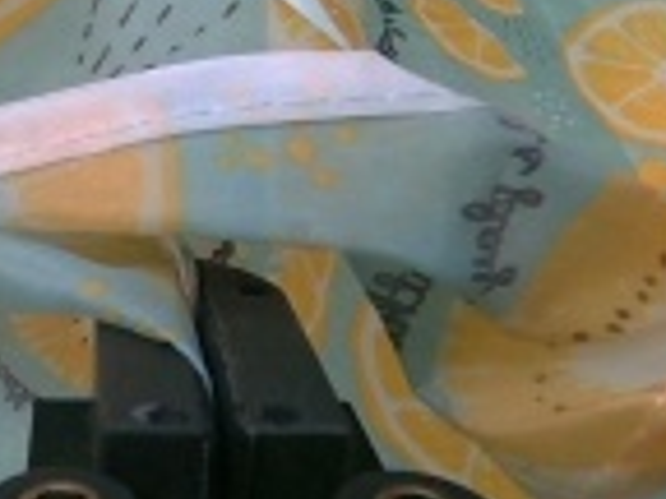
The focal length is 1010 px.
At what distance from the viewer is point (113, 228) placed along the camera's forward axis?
0.352 ft

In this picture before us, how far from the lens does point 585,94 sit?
0.867 ft

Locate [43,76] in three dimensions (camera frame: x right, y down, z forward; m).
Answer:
(-0.041, -0.025, 0.139)

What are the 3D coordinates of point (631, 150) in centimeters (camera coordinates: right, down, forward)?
(6.6, -2.3, 25.5)

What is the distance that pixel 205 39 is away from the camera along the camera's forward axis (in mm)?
133

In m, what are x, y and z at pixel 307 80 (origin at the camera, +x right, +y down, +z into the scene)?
(-0.003, -0.018, 0.107)

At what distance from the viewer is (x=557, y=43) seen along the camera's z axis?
0.894 feet

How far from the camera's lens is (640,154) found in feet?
0.836

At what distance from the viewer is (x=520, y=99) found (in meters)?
0.257

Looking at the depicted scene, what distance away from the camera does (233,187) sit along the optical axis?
0.351ft

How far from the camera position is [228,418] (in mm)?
83

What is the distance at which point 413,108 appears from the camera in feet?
0.357
